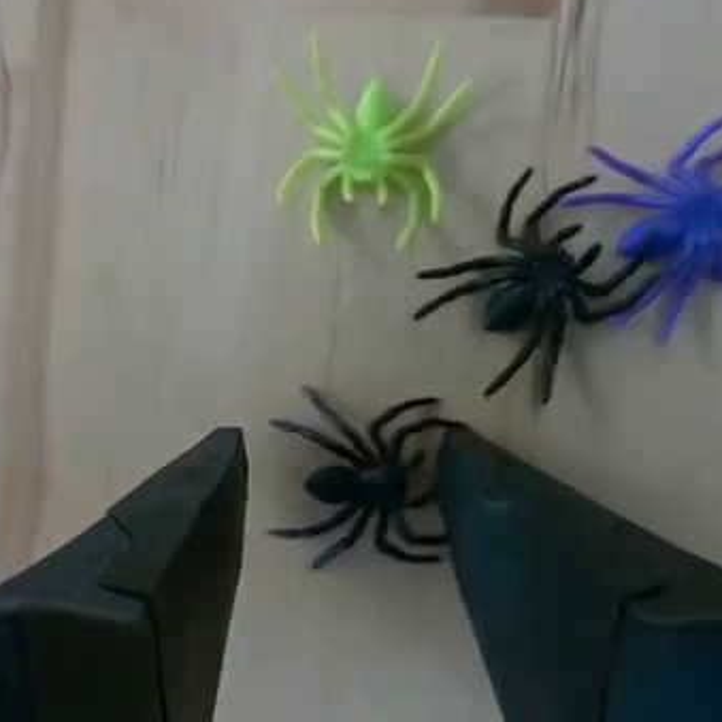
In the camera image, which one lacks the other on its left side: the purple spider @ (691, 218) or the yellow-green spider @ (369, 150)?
The yellow-green spider
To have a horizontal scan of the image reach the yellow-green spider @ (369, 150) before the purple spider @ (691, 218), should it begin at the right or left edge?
Left
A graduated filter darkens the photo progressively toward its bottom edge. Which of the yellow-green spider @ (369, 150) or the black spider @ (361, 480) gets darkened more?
The black spider
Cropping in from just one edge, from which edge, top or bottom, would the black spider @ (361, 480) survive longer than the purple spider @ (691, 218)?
Top
